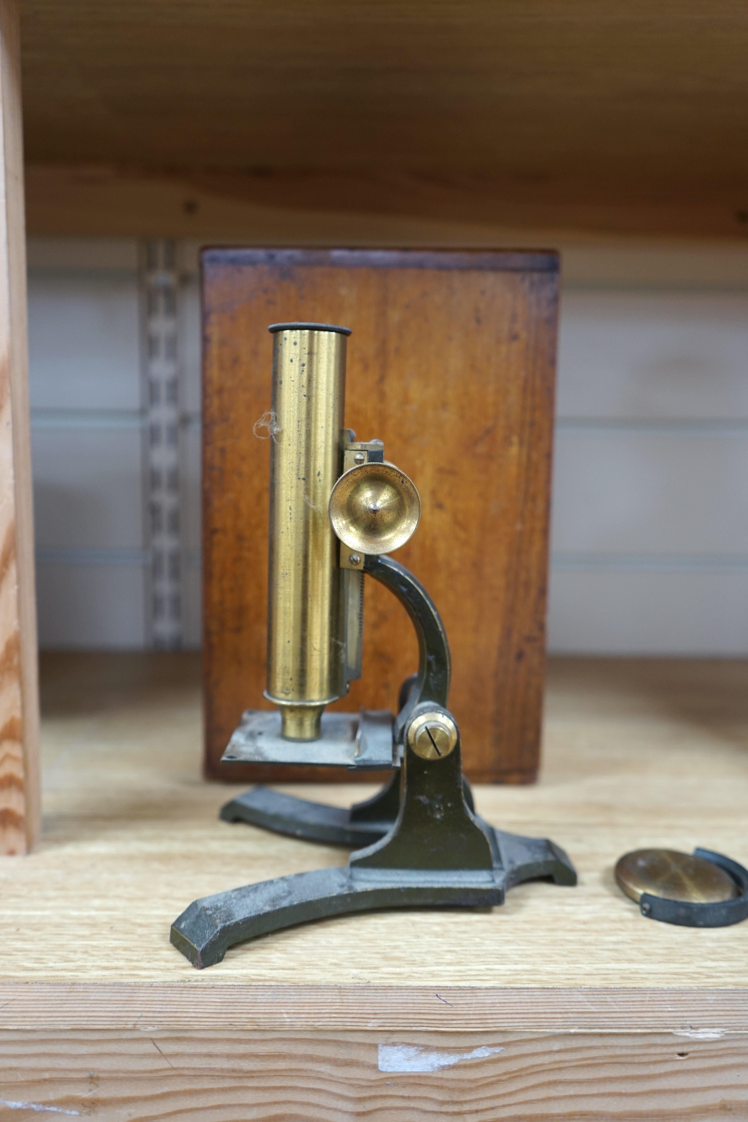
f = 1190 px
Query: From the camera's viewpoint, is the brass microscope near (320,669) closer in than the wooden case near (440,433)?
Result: yes
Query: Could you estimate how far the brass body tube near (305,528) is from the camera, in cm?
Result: ~47.2cm
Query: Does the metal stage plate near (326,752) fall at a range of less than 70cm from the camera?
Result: yes
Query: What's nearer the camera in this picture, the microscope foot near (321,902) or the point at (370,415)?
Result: the microscope foot near (321,902)
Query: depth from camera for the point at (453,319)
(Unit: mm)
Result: ~589mm
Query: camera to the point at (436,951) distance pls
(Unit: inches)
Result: ~17.8in
